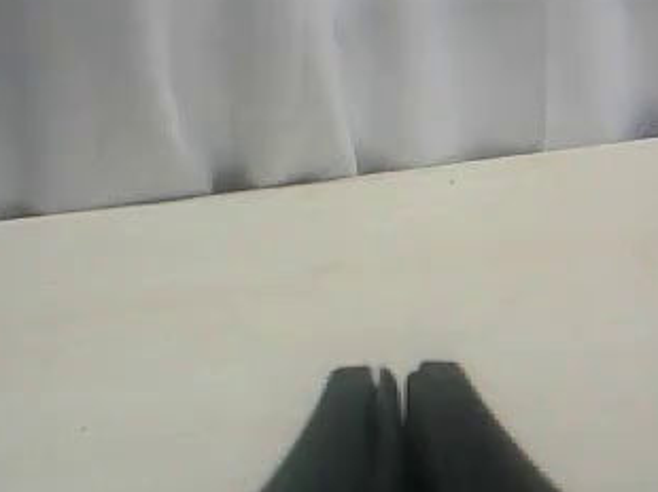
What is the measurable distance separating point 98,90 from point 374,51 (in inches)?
6.85

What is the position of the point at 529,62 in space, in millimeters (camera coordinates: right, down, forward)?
(131, -120, 673)

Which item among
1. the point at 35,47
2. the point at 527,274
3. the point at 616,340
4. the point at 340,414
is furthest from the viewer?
the point at 35,47

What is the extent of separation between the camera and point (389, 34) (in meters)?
0.657

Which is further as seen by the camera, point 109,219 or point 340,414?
point 109,219

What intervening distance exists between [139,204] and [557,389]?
333 millimetres

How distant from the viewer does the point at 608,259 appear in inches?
22.17

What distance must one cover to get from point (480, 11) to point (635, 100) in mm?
129

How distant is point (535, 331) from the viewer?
0.510 metres

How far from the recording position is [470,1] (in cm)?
65.3

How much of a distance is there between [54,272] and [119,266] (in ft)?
0.125

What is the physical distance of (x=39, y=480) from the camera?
45.6 cm

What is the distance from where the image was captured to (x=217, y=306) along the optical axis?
56.6cm

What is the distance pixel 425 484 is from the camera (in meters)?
0.090

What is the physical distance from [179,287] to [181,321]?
0.121 feet

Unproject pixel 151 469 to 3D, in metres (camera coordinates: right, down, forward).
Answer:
(-0.074, 0.094, 0.453)

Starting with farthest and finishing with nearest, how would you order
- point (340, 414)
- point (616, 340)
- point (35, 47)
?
point (35, 47) > point (616, 340) > point (340, 414)

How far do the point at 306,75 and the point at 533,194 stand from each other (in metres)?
0.160

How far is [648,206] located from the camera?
612 mm

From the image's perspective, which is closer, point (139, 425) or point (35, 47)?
point (139, 425)

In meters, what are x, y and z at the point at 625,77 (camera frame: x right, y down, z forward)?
(0.198, -0.113, 0.686)

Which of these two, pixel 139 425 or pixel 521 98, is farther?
pixel 521 98

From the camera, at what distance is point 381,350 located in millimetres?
511
